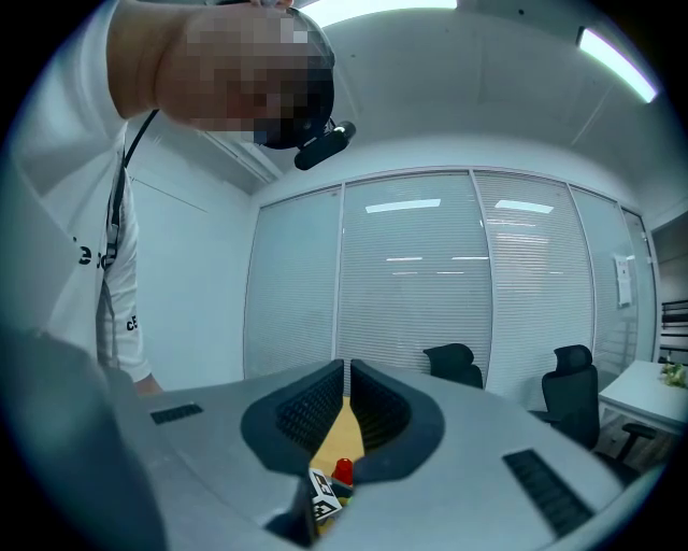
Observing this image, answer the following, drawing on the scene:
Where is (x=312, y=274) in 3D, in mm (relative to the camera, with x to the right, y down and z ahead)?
(-279, -32, 1336)

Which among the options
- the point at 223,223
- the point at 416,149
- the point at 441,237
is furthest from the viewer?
the point at 223,223

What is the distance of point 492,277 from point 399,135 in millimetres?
1526

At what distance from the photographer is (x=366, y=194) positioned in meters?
1.265

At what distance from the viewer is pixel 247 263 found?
164.0cm

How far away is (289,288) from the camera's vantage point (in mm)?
1398

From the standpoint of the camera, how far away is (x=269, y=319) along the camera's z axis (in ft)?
4.732

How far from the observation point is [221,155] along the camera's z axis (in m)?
1.389

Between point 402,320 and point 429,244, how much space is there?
0.549 metres

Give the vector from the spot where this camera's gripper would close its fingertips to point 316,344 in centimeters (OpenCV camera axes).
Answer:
(-22.5, 47.7, 112.4)

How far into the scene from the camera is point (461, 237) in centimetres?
95.5

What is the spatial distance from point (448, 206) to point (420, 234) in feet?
1.036

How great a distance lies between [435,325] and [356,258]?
2.388 feet

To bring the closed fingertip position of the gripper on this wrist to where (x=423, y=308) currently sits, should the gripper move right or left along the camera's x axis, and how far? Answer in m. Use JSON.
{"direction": "right", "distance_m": 0.515}

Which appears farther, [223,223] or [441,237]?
[223,223]

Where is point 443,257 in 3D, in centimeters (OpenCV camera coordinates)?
(65.8, -14.1, 98.7)

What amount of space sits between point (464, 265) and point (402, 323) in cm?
57.2

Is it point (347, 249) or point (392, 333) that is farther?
point (347, 249)

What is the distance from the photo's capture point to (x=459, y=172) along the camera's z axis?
1.003m

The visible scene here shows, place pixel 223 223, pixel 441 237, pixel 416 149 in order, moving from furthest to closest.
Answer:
1. pixel 223 223
2. pixel 416 149
3. pixel 441 237

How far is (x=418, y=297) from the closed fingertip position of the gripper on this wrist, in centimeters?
103.4

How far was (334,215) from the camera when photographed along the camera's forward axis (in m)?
1.345

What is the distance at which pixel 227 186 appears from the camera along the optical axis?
1.526 metres

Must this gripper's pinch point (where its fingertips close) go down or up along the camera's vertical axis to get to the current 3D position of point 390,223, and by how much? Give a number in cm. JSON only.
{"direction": "up", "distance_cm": 46.9}

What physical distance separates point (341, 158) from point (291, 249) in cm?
105.0

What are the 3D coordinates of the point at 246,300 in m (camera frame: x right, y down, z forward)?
(-1.074, 0.239, 1.591)

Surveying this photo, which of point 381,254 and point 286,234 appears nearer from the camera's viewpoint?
point 381,254
